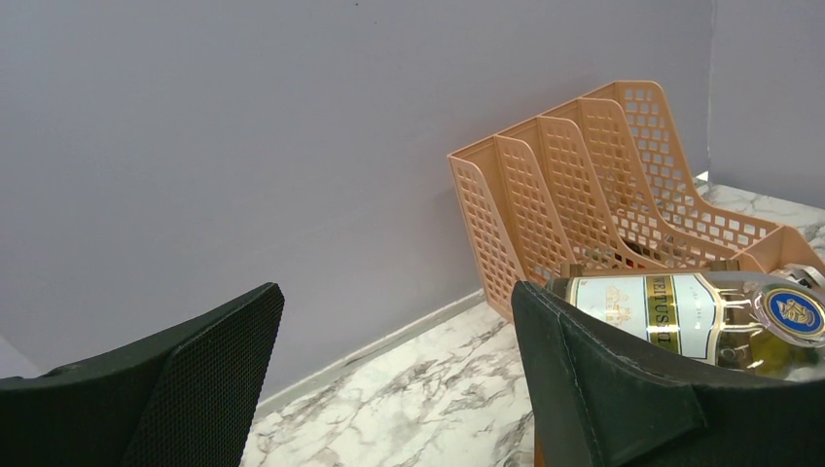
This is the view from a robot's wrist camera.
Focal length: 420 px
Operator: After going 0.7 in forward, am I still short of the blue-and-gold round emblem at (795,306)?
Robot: yes
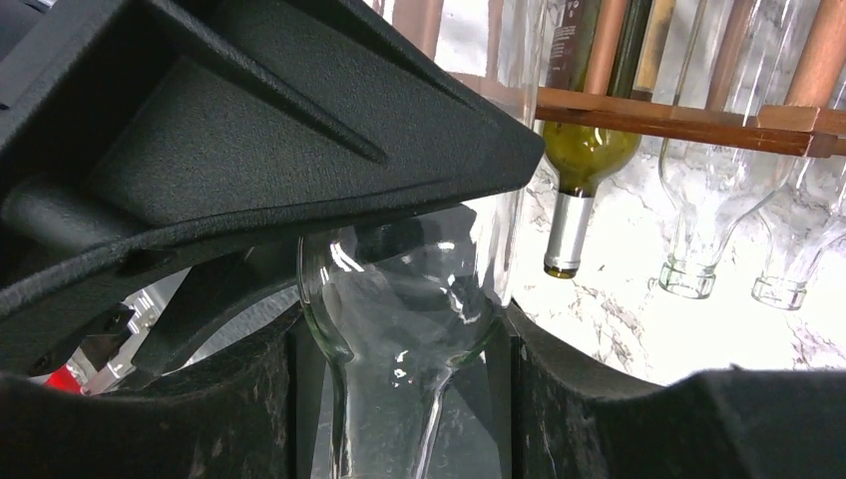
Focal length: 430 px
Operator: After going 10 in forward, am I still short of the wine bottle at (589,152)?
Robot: no
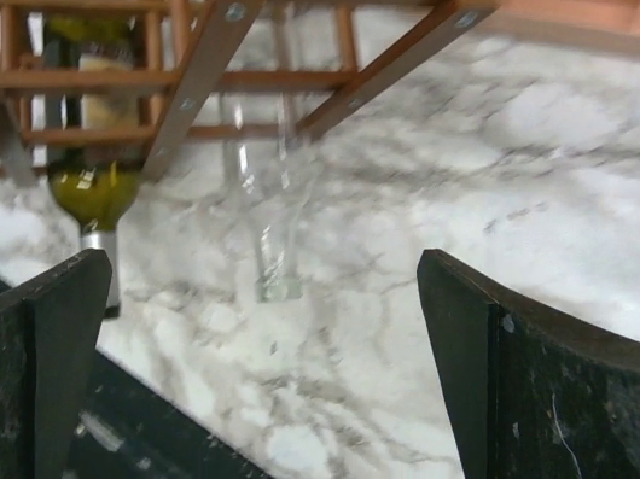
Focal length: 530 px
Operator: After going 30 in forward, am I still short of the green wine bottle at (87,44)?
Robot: no
